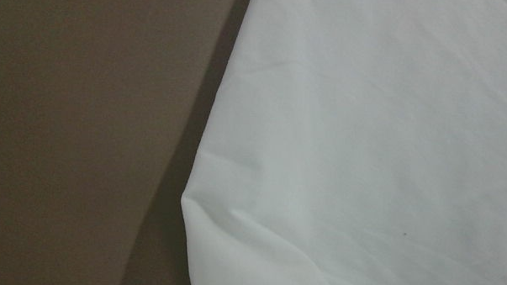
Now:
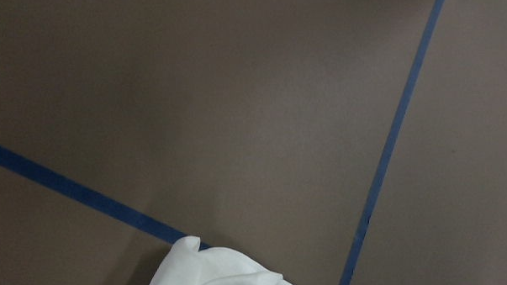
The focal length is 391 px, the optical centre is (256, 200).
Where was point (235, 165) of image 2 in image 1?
out of view
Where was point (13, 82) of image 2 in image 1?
out of view
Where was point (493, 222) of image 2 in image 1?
out of view
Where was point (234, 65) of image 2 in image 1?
out of view
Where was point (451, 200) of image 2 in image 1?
out of view
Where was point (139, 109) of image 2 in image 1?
out of view
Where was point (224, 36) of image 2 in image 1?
out of view
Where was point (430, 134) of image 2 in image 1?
out of view
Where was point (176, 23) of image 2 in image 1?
out of view
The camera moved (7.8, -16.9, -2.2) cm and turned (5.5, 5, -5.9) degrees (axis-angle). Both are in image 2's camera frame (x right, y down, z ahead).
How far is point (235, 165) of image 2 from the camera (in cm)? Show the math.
Same point in image 1: out of view, so can't triangulate
Estimated depth ≈ 28.2 cm
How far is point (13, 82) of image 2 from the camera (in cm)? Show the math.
Same point in image 1: out of view, so can't triangulate
Estimated depth ≈ 22.5 cm
